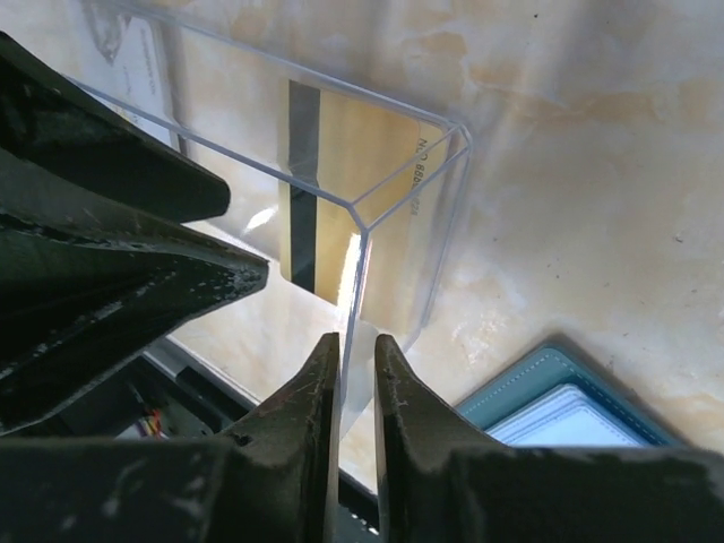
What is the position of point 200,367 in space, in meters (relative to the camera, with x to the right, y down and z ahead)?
(-0.113, 0.067, 0.345)

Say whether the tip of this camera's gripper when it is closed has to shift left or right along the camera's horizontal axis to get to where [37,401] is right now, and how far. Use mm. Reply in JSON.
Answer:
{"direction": "left", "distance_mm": 79}

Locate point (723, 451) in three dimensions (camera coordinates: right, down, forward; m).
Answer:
(0.115, 0.057, 0.150)

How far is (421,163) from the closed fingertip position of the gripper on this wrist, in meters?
0.061

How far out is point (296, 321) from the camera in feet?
0.808

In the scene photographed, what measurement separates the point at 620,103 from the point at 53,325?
14.6 cm

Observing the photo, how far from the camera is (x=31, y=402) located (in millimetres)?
120

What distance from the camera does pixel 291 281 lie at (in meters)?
0.228

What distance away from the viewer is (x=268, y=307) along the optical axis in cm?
25.3

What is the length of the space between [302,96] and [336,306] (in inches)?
3.52

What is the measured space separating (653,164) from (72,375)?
0.158m

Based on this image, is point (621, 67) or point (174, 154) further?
point (174, 154)

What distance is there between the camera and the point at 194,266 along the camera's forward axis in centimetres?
13.4

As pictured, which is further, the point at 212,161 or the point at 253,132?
the point at 212,161

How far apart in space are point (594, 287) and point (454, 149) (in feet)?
0.198

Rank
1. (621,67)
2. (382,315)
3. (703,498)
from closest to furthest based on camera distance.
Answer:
(703,498)
(621,67)
(382,315)

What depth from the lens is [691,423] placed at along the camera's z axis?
5.97 inches

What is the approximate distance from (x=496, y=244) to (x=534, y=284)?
0.018 metres

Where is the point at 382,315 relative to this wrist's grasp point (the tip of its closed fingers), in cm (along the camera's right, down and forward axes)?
(0.9, -0.3, 5.6)

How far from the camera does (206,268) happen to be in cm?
13.7

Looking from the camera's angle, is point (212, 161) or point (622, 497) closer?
point (622, 497)

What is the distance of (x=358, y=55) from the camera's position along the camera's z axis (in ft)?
0.503

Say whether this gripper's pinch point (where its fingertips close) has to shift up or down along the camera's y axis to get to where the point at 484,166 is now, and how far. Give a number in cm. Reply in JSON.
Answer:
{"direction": "up", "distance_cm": 5.3}

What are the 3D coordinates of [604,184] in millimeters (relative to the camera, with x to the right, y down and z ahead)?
(66, -24, 131)

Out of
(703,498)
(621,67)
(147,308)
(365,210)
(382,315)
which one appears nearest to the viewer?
(703,498)

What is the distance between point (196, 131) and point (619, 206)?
17.0 centimetres

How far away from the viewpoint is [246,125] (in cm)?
19.6
